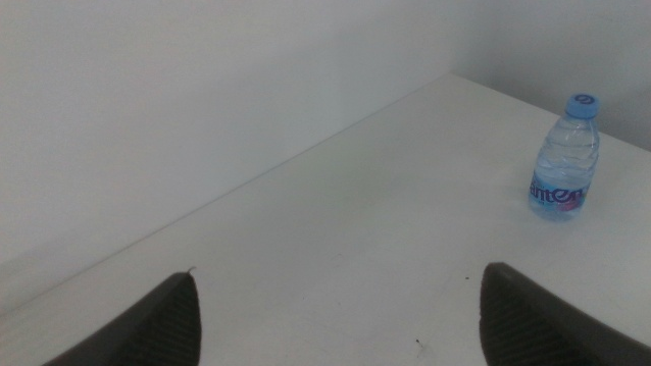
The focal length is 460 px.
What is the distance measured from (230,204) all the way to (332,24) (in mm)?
311

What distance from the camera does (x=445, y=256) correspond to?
57.8 cm

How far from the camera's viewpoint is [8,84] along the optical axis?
0.465 m

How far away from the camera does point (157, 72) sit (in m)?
0.554

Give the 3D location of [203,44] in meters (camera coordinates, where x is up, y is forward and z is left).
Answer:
(0.171, 0.572, 0.150)

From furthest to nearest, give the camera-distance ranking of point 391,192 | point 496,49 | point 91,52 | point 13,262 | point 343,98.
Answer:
point 496,49, point 343,98, point 391,192, point 13,262, point 91,52

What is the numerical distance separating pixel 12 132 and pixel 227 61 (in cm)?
25.4

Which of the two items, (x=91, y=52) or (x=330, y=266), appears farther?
(x=330, y=266)

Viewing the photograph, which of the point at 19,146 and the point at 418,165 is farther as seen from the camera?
the point at 418,165

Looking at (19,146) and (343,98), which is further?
(343,98)

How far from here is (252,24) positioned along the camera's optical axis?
1.970ft

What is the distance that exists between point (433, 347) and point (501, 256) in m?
0.149

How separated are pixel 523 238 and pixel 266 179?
0.390 m

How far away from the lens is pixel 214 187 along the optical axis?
700mm

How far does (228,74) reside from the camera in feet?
2.019

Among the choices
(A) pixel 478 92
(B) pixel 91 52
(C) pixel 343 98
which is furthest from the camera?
(A) pixel 478 92

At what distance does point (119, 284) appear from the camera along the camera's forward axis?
0.614 metres

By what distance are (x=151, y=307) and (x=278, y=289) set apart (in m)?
0.505

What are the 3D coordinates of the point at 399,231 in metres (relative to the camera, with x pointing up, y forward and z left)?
(-0.066, 0.626, -0.100)

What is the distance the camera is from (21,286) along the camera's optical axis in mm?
583

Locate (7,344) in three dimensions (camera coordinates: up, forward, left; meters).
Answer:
(-0.195, 0.557, 0.383)

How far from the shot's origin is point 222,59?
0.598 meters

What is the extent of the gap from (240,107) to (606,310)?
51.0 centimetres
